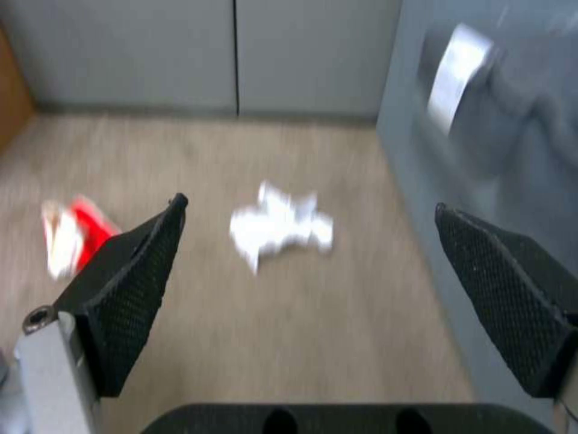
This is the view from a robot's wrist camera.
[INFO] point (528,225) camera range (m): 0.295
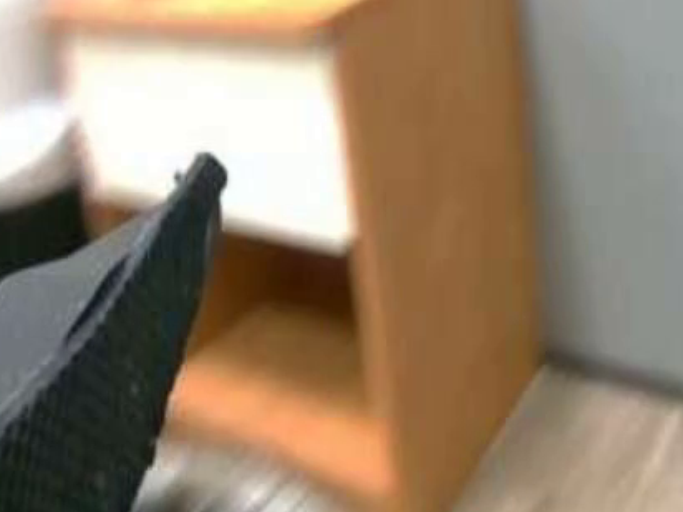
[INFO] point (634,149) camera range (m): 0.858
